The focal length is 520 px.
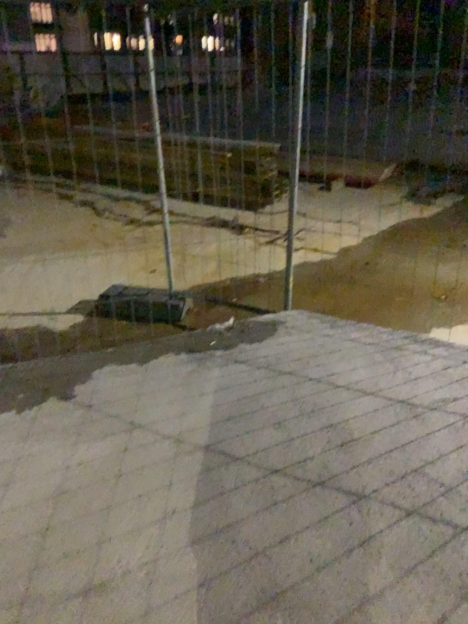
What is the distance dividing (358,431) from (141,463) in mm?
882

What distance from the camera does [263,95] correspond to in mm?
2768

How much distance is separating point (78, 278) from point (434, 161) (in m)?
2.89

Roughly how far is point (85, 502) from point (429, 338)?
6.21ft

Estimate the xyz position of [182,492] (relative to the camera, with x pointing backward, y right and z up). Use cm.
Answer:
(-189, -18, -68)

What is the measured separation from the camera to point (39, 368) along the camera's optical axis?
9.16ft

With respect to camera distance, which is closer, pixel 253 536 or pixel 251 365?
pixel 253 536

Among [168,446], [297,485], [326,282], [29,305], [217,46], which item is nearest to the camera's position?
[297,485]

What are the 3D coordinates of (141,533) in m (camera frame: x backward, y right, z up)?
(-1.72, -0.30, -0.76)

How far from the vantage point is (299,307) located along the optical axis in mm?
3967

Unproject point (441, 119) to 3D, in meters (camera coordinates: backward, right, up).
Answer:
(-2.47, 0.99, 0.88)

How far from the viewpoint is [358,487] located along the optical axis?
1831mm

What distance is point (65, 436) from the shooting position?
2238 millimetres

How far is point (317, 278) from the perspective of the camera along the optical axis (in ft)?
14.1

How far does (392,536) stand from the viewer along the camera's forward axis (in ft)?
5.35

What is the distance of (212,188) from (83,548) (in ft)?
7.13

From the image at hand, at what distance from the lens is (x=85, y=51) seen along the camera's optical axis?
2.41 metres

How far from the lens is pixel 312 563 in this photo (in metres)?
1.56

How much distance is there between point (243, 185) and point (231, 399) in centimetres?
133

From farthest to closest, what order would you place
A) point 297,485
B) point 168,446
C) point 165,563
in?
1. point 168,446
2. point 297,485
3. point 165,563

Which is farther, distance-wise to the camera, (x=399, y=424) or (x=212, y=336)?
(x=212, y=336)

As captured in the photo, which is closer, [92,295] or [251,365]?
[251,365]

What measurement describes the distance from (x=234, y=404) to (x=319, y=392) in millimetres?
398
